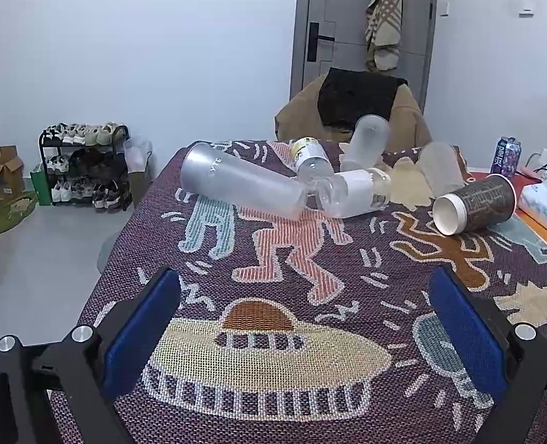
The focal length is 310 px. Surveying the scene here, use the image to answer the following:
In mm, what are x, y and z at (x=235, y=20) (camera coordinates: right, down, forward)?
(-247, -1142, 1514)

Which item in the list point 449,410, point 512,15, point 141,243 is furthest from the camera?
point 512,15

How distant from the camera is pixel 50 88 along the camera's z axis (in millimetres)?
1618

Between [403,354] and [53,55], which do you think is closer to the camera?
[403,354]

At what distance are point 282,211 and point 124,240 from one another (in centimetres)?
22.2

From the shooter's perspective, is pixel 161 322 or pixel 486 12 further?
pixel 486 12

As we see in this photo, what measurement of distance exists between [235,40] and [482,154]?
1502 millimetres

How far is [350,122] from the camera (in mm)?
1104

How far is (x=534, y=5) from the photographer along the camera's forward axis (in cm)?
69.2

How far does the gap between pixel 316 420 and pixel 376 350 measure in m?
0.092

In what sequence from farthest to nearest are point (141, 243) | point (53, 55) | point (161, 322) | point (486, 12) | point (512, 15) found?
1. point (53, 55)
2. point (486, 12)
3. point (512, 15)
4. point (141, 243)
5. point (161, 322)

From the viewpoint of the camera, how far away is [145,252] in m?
0.362

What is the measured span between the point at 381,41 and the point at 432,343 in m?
1.702

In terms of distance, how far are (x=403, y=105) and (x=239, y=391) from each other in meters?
1.040

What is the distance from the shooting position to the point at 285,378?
243 mm

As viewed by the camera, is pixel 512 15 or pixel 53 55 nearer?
pixel 512 15

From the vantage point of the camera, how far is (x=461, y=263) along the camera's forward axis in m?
0.369

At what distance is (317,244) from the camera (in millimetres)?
414

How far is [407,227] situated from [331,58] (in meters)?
1.561

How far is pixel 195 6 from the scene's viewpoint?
1.452 metres

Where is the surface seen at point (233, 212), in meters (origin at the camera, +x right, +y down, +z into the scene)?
(-0.061, -0.015, 0.475)

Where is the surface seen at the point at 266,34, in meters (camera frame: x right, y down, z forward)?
(-0.059, -1.073, 1.569)

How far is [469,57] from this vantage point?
1.245 metres
